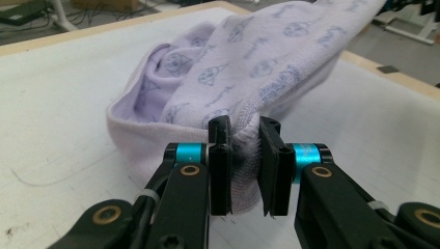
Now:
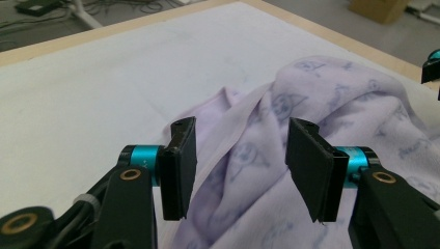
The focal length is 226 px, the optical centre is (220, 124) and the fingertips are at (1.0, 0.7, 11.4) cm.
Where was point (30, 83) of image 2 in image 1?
[31, 69]
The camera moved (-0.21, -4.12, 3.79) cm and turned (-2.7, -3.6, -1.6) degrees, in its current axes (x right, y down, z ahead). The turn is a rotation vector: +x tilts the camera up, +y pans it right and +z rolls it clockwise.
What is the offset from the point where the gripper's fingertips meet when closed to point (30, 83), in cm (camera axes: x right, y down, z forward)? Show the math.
Same point in image 1: (31, 69)
Lens distortion: small
With the camera's turn undone = (31, 69) rotated by (2.7, 3.6, 1.6) degrees = (53, 56)
Parallax in y = 56 - 83 = -27 px
Pixels from centre = 56 - 124 = -68 px
Depth = (focal length * move down - pixels from centre * move ahead) / parallax = (226 * (-4.12) - (-68) * 3.79) / (-27) = (-931.12 - (-257.72)) / (-27) = -673.4 / (-27) = 24.9 cm
Right of the camera: about -21.1 cm
Down from the camera: about -4.6 cm
From the fingertips = (right, down, depth) - fingertips = (-21.1, -4.6, 24.9) - (1.0, 0.7, 11.4) = (-22.1, -5.3, 13.5) cm
Would closing now pinch that exact spot? no
